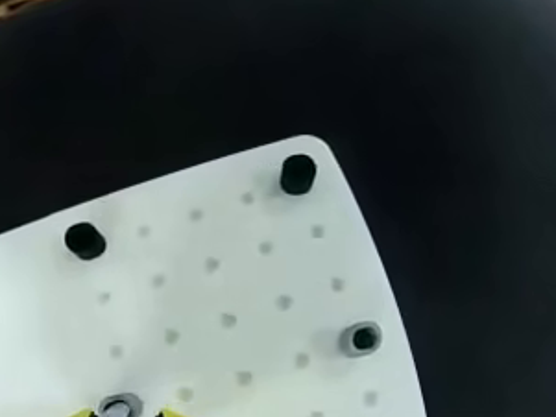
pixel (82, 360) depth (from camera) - 0.113 metres
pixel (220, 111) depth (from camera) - 0.168 metres
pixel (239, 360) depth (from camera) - 0.120 metres
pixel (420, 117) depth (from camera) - 0.178 metres
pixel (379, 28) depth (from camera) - 0.204 metres
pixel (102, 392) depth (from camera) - 0.109 metres
